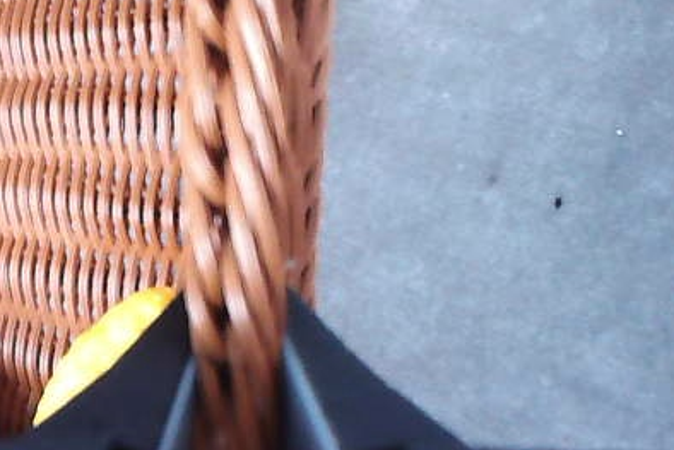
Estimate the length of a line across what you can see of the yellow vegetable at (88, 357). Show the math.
True size: about 3.9 cm
Opposite edges: (36, 410), (158, 288)
Apparent size = sqrt((158 - 36)^2 + (410 - 288)^2) = 173 px
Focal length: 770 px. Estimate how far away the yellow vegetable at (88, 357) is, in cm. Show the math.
Distance from the camera = focal length * true size / apparent size = 770 * 3.9 / 173 = 17.4 cm
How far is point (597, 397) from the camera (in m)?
0.26
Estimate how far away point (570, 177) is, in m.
0.28
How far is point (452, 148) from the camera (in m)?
0.30
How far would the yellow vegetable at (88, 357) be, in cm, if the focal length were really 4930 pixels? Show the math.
Distance from the camera = focal length * true size / apparent size = 4930 * 3.9 / 173 = 111.1 cm
